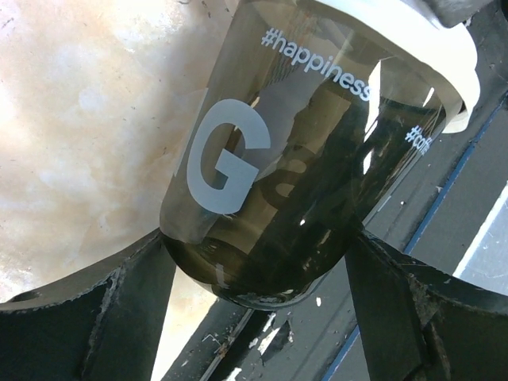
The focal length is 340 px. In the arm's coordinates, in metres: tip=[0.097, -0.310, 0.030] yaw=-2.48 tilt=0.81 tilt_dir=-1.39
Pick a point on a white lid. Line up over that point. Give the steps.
White lid: pixel (402, 19)
Going straight down, the gripper lands at: (259, 235)
Offset right in the image ≈ 0.003 m
Offset up in the image ≈ 0.070 m
Image right, in the arm's axes = (cos(yaw), sin(yaw)) = (cos(-2.48), sin(-2.48)) = (-0.789, -0.614)
Image up, in the arm's axes = (-sin(yaw), cos(yaw)) = (0.614, -0.789)
Move = offset right * image right + offset up * image up = 0.003 * (-0.789, -0.614) + 0.070 * (0.614, -0.789) = (0.041, -0.057) m
New position = tip + move = (0.097, -0.310) + (0.041, -0.057) = (0.138, -0.367) m
Length of the move = sqrt(0.041^2 + (-0.057)^2) = 0.070 m
Lined up before the move (within 0.02 m)? 0.070 >= 0.02, so no
